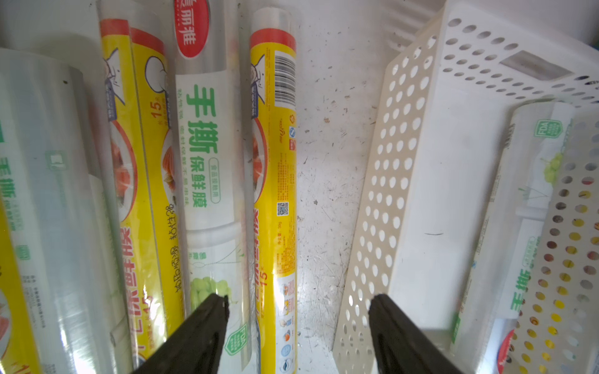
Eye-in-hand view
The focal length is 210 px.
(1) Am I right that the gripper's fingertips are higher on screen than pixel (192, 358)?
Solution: Yes.
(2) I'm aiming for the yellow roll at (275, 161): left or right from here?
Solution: Left.
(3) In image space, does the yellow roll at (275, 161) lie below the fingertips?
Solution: No.
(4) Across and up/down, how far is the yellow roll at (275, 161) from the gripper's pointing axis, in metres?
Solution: Left: 0.019 metres, up: 0.027 metres.
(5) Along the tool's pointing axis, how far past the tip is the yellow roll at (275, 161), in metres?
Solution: 0.100 metres.
